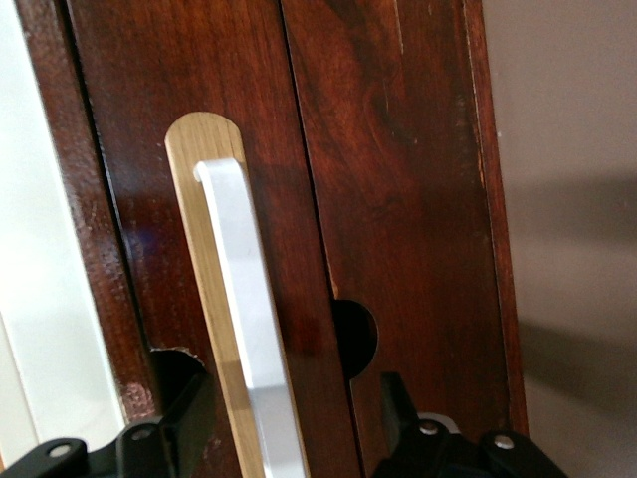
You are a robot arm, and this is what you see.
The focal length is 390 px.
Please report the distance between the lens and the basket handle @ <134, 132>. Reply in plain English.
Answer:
I can't see the basket handle here.
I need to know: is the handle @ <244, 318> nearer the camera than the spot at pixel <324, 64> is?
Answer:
yes
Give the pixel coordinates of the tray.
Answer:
No tray in view, so I can't say.
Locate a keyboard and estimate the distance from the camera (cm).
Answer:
I don't see the keyboard anywhere in the frame.
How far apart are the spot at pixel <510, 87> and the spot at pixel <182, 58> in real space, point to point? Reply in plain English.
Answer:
approx 15.4 centimeters
